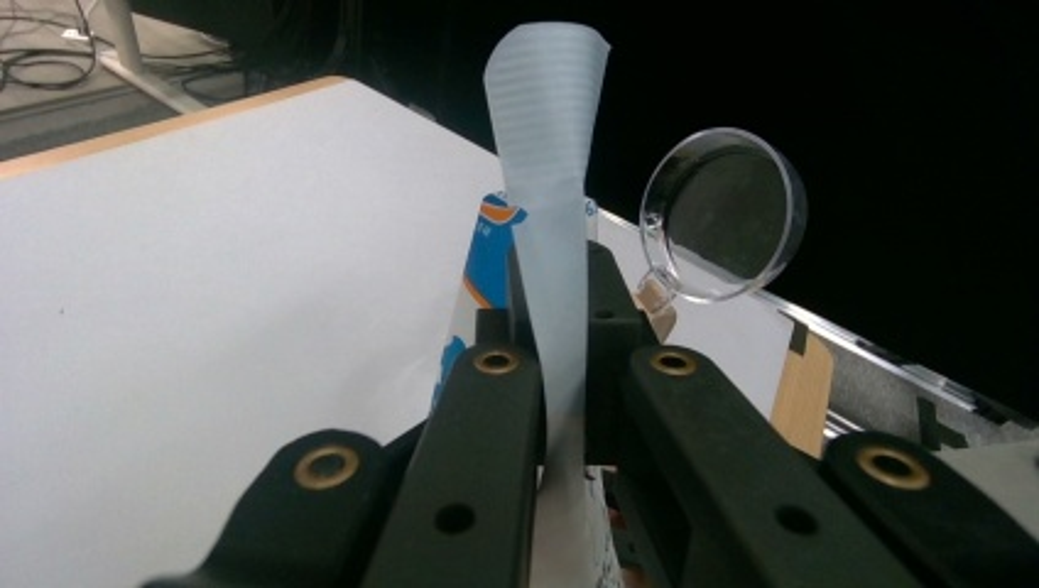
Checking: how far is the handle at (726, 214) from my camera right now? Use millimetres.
254 millimetres.
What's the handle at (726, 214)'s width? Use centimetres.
7.8 centimetres.
